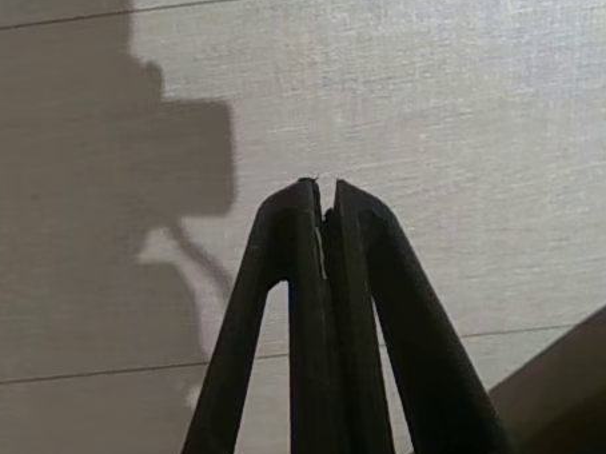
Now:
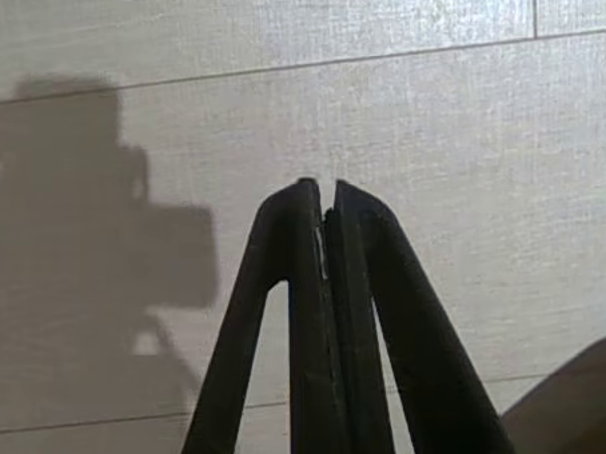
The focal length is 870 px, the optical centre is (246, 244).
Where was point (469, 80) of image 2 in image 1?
[502, 5]
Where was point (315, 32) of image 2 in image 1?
out of view
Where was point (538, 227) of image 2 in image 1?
[572, 170]
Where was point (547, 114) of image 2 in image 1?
[589, 43]
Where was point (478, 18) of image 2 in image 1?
out of view
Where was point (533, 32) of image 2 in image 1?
out of view
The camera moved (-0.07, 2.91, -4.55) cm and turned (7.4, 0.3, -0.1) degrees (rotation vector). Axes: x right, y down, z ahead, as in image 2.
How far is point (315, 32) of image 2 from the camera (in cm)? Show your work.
Match in image 1: out of view, so can't triangulate
Depth by eye ≈ 46.5 cm
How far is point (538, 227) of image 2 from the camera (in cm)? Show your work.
Match in image 1: (572, 170)
Lens distortion: small
Without the rotation = (572, 170) rotated by (-7.4, -0.3, 0.1) degrees = (566, 283)
Disparity in y = 283 - 227 = 56 px
Pixels from centre = 283 - 244 = 39 px
Depth = (focal length * move down - pixels from centre * move ahead) / disparity = (870 * 2.91 - 39 * (-4.55)) / 56 = (2531.7 - (-177.45)) / 56 = 2709.15 / 56 = 48.4 cm
